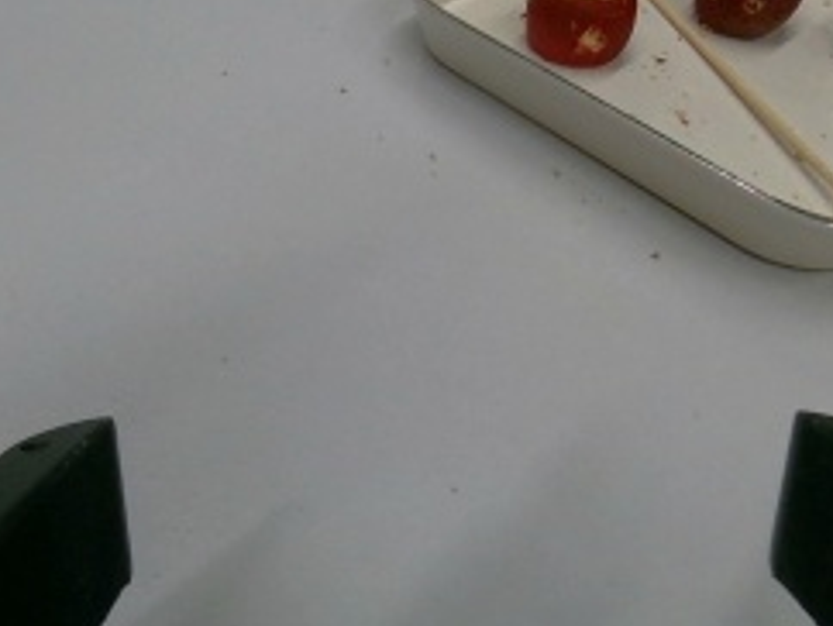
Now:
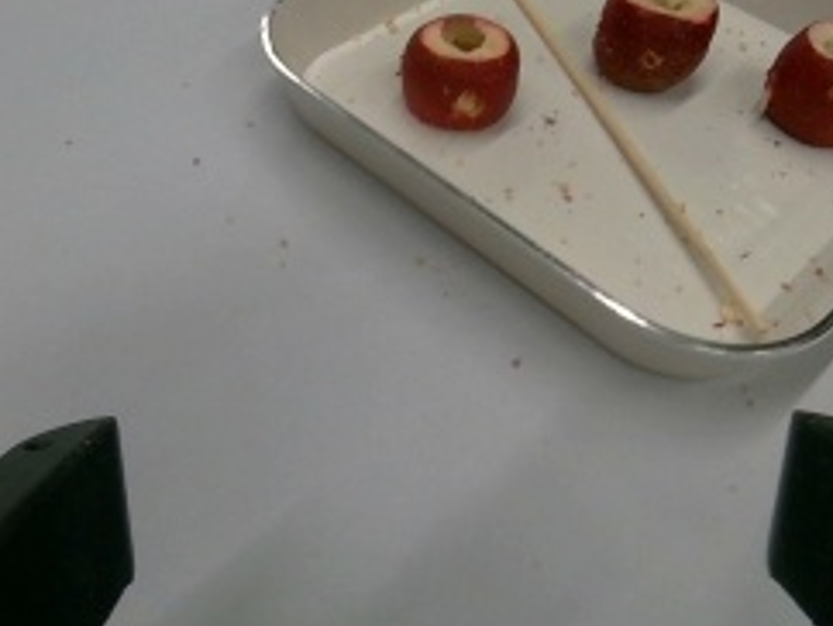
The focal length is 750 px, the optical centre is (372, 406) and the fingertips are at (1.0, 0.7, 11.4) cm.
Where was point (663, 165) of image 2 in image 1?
[768, 96]
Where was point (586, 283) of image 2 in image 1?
[727, 173]
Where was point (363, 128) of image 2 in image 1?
[502, 49]
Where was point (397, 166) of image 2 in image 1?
[534, 81]
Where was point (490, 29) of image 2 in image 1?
out of view
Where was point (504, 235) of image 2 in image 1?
[644, 135]
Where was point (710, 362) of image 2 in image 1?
out of view
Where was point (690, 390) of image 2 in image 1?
[813, 281]
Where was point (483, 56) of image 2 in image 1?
out of view
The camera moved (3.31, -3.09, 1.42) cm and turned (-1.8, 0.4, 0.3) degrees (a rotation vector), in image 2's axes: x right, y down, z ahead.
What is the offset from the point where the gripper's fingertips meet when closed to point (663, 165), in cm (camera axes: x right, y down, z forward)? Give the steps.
Match in image 1: (768, 96)
Lens distortion: small
With the camera's turn undone = (768, 96) rotated by (1.8, -0.4, -0.3) degrees = (765, 67)
Parallax in x = 765 - 663 = 102 px
Pixels from centre = 765 - 372 = 393 px
Depth = (focal length * move right - pixels from centre * move ahead) / parallax = (750 * 3.31 - 393 * 1.42) / 102 = (2482.5 - 558.06) / 102 = 1924.44 / 102 = 18.9 cm
Right of the camera = (x - centre x) * depth / focal length = (663 - 372) * 18.9 / 750 = 7.3 cm
Down from the camera = (y - centre y) * depth / focal length = (165 - 406) * 18.9 / 750 = -6.1 cm
Offset = (right, down, depth) - fingertips = (7.3, -6.1, 18.9) - (1.0, 0.7, 11.4) = (6.3, -6.8, 7.5) cm
Would closing now pinch that exact spot? no
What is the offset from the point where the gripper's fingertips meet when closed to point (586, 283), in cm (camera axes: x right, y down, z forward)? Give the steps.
Match in image 1: (727, 173)
Lens distortion: small
With the camera's turn undone = (727, 173) rotated by (1.8, -0.4, -0.3) degrees = (723, 146)
Parallax in x = 723 - 586 = 137 px
Pixels from centre = 723 - 372 = 351 px
Depth = (focal length * move right - pixels from centre * move ahead) / parallax = (750 * 3.31 - 351 * 1.42) / 137 = (2482.5 - 498.42) / 137 = 1984.08 / 137 = 14.5 cm
Right of the camera = (x - centre x) * depth / focal length = (586 - 372) * 14.5 / 750 = 4.1 cm
Down from the camera = (y - centre y) * depth / focal length = (283 - 406) * 14.5 / 750 = -2.4 cm
Offset = (right, down, depth) - fingertips = (4.1, -2.4, 14.5) - (1.0, 0.7, 11.4) = (3.1, -3.1, 3.1) cm
Would closing now pinch that exact spot? no
